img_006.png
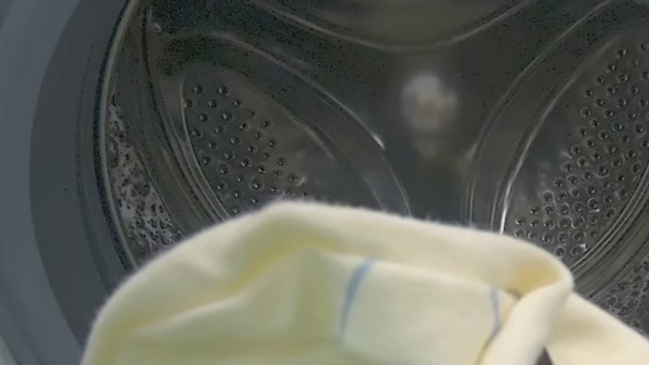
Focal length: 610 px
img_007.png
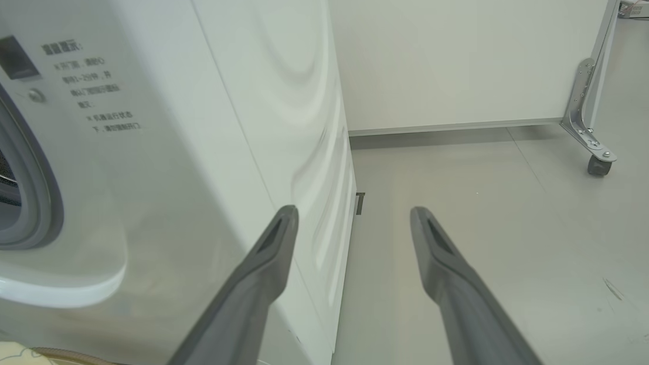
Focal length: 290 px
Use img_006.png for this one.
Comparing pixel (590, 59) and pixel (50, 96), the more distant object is pixel (590, 59).
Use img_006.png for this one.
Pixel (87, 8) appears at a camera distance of 0.23 m.
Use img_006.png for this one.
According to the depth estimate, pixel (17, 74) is 0.23 m from the camera.
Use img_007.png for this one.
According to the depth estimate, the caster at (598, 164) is 0.65 m from the camera.
